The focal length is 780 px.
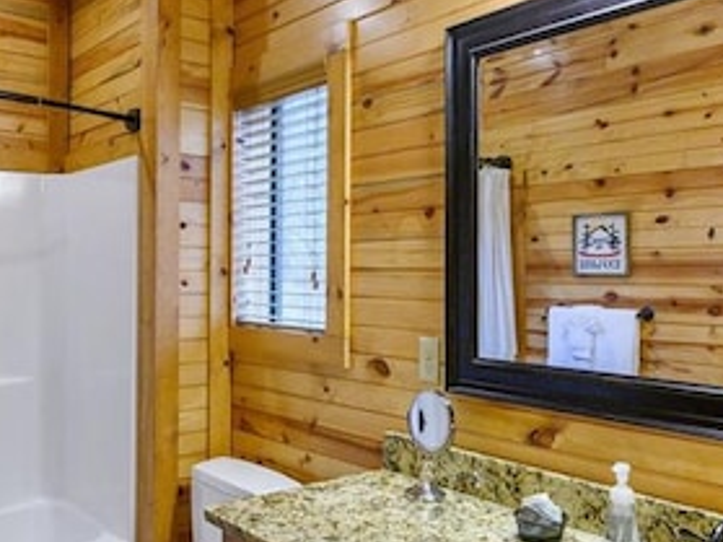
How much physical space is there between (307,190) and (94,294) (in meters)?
1.03

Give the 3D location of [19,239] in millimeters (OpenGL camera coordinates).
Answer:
(-1423, 130, -3214)

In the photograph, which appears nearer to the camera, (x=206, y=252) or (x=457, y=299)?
(x=457, y=299)

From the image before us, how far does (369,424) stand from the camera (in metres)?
2.22

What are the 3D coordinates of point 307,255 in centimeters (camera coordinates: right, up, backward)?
(-18, 5, -250)

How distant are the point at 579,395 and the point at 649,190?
0.45 m

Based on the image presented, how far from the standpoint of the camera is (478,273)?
1884mm

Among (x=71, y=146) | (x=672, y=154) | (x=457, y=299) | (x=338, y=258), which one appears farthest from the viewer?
(x=71, y=146)

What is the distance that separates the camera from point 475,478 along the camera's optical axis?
1.86 meters

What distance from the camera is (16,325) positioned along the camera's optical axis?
126 inches

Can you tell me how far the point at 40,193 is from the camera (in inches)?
128

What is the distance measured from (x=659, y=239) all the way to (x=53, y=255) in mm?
2522

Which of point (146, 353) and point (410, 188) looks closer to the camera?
point (410, 188)

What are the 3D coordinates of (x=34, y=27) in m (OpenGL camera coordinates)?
(-1.40, 1.04, -3.30)

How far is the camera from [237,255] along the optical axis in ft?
9.13

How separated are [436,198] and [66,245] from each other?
1.82 metres

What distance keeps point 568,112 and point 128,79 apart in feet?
5.87

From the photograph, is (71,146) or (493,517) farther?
(71,146)

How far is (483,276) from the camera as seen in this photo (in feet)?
6.14

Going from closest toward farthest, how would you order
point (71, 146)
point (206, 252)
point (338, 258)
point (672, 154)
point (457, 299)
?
point (672, 154), point (457, 299), point (338, 258), point (206, 252), point (71, 146)

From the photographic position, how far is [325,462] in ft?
7.77

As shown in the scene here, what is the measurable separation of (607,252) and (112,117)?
188cm

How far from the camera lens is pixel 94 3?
10.4 ft
